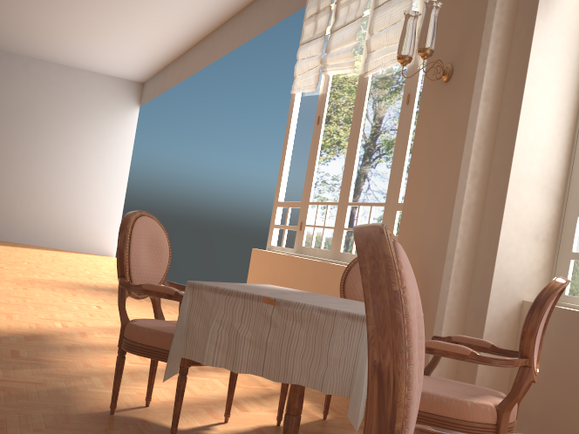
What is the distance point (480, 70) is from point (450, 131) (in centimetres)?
35

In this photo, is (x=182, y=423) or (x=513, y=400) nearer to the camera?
(x=513, y=400)

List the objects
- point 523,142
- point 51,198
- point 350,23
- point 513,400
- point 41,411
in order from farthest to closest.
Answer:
1. point 51,198
2. point 350,23
3. point 523,142
4. point 41,411
5. point 513,400

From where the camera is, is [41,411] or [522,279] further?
[522,279]

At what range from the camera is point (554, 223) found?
155 inches

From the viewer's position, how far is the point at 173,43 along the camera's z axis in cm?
1342

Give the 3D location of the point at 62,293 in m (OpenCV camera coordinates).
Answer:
(-2.41, 0.81, 8.19)

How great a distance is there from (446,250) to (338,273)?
203 centimetres

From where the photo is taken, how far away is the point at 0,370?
3978mm

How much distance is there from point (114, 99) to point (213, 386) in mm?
13950

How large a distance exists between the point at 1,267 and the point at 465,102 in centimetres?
781

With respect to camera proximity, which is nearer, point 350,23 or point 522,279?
point 522,279

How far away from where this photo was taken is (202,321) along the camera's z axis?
301cm

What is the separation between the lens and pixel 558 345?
359 cm

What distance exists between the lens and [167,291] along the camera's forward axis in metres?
3.26

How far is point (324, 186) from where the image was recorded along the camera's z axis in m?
6.88

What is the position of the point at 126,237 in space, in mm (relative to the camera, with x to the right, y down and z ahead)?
(-728, 93, 3468)

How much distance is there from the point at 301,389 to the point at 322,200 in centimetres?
377

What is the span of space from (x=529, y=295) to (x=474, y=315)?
11.7 inches

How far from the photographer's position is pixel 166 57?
1467cm

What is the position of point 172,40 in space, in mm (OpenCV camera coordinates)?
(-1982, -2979, 13253)

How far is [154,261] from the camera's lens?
3660 millimetres

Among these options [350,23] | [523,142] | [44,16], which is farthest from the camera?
[44,16]
